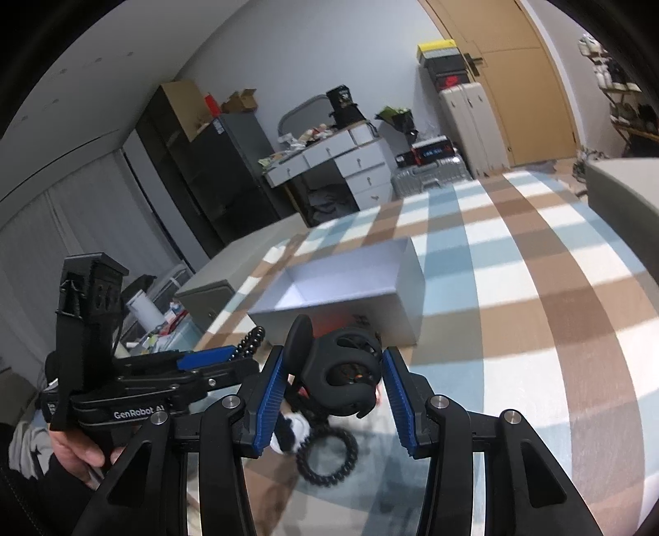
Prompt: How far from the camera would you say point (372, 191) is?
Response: 173.8 cm

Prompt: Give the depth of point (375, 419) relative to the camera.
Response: 17.6 cm

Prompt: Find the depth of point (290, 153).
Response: 174.5 cm

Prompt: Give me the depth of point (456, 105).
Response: 111.3 cm

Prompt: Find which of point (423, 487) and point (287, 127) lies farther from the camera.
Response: Point (287, 127)

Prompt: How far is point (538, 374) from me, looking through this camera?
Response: 13.2 cm

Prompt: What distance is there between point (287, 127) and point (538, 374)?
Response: 242.5 cm

